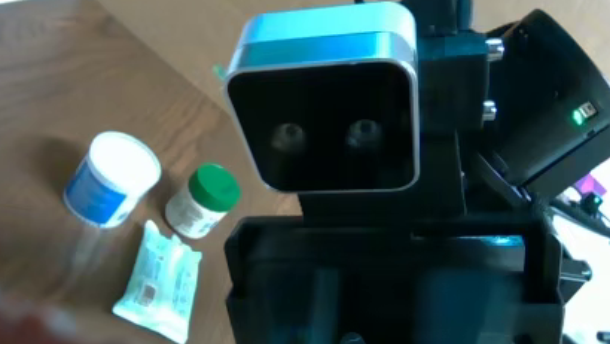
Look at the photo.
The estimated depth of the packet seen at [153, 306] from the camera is 51.0cm.
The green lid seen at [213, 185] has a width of 6.3cm.
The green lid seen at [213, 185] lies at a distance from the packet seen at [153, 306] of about 16.7cm.
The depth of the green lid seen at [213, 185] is 60.9cm.
